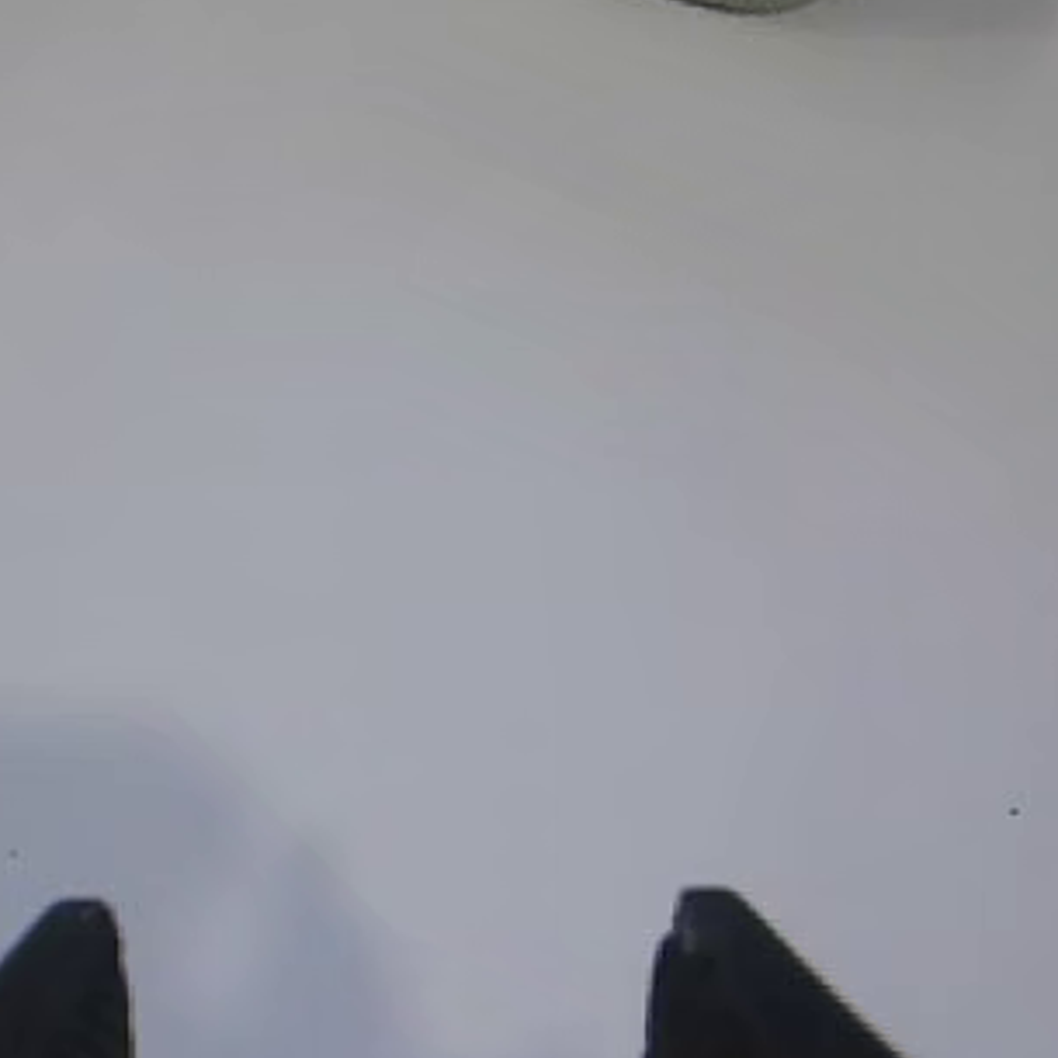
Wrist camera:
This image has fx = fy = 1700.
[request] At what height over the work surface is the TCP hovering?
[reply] The tips are 7.8 inches up.
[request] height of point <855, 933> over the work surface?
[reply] It's 0.0 inches up.
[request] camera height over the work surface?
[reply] The camera is at 12.4 inches.
